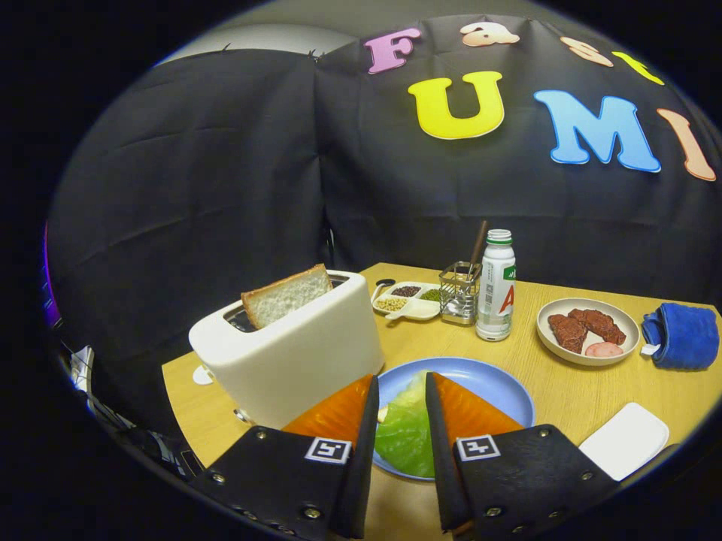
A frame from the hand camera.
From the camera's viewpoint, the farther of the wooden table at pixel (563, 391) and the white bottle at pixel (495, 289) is the white bottle.
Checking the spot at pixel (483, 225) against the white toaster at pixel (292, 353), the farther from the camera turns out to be the spot at pixel (483, 225).
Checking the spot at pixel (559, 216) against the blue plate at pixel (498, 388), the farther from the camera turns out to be the spot at pixel (559, 216).
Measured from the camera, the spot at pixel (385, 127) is 72.0 cm away.
